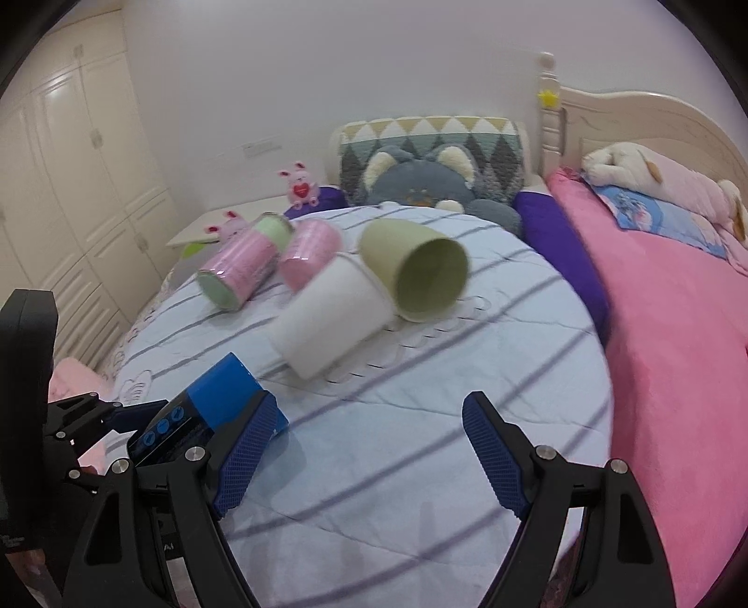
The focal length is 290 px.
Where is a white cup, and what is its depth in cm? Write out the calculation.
Pixel: (344, 305)
Edge pixels: (288, 363), (375, 275)
Span in pixels = √((375 - 288)² + (363 - 275)²) = 124 px
Real span ≈ 8.3 cm
Distance from the camera = focal length · real span / span in pixels = 290 · 8.3 / 124 = 19.4 cm
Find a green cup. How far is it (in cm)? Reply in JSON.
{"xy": [421, 267], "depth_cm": 26.1}
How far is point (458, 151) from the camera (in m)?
0.76
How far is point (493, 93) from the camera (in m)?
0.74
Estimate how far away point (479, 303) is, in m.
0.25
